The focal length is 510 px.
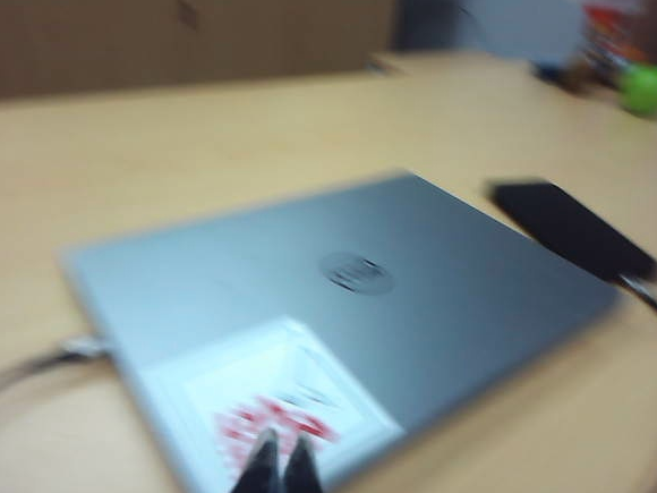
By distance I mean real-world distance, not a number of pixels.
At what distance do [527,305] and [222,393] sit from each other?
21.0 cm

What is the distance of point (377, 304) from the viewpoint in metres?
0.332

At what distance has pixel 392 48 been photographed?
245.4cm

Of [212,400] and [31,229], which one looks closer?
[212,400]

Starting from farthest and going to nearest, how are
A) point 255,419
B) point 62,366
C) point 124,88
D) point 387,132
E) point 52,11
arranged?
point 124,88, point 52,11, point 387,132, point 62,366, point 255,419

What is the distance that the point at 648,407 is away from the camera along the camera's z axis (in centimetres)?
30.6

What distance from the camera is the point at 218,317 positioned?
1.006ft

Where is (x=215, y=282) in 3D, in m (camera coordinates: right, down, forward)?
(-0.073, 0.024, 0.334)

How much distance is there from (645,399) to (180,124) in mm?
535

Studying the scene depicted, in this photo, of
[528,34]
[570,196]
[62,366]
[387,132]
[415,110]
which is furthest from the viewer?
[528,34]

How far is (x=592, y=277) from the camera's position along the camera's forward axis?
0.384m

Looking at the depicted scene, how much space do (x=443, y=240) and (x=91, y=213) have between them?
0.949 feet

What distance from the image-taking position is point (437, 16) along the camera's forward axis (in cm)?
259.9

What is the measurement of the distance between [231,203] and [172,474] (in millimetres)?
268

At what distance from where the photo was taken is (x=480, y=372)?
29.1cm

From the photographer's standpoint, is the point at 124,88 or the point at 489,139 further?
the point at 124,88

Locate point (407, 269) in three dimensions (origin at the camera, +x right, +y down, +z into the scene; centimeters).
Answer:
(5.7, 1.6, 36.8)

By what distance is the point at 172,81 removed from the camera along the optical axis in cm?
191.1

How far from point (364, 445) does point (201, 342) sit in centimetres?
10.7

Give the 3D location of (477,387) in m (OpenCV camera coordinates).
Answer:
(0.082, 0.078, 0.283)

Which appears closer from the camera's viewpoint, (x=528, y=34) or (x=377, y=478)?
(x=377, y=478)

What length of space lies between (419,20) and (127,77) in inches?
62.46

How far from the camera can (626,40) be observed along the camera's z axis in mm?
1081
